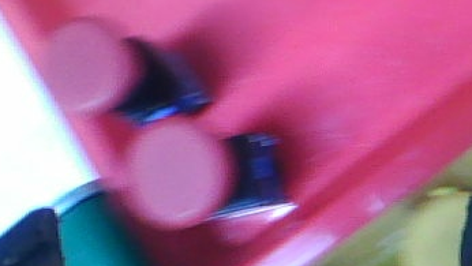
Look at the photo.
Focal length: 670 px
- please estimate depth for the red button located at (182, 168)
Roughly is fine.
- 22 centimeters
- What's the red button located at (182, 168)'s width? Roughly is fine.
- 4 centimeters
